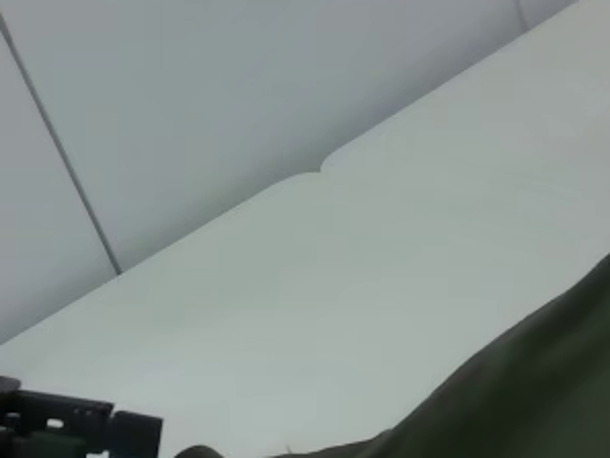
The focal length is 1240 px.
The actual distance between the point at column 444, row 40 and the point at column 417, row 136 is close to 4.8 inches.
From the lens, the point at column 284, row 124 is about 35.9 inches away.
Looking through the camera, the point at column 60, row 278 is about 33.6 inches away.
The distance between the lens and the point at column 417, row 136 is 34.5 inches.
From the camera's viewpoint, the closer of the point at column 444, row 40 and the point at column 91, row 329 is the point at column 91, row 329.
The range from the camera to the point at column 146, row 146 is 34.0 inches.
